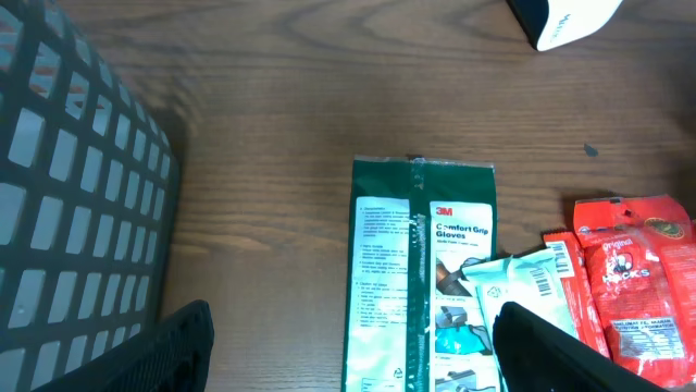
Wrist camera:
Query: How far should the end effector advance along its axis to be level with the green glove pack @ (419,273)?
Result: Roughly 18.3 centimetres ahead of the tips.
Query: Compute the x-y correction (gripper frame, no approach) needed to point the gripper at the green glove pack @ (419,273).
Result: The gripper should go 6.2 centimetres to the right and 12.9 centimetres down.
